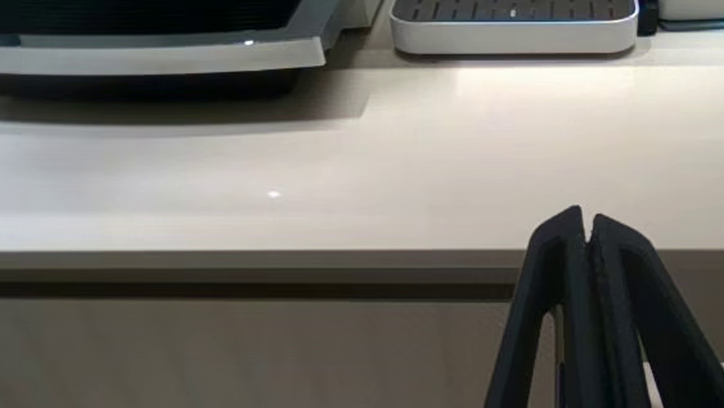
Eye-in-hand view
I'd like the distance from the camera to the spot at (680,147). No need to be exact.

Its depth is about 51 centimetres.

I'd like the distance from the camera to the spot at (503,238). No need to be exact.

Its depth is about 47 centimetres.

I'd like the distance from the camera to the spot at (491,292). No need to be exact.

Its depth is about 48 centimetres.

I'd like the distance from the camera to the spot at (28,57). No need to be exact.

Its depth is about 60 centimetres.

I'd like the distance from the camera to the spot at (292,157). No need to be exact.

Its depth is about 56 centimetres.

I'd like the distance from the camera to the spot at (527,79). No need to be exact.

Its depth is about 61 centimetres.

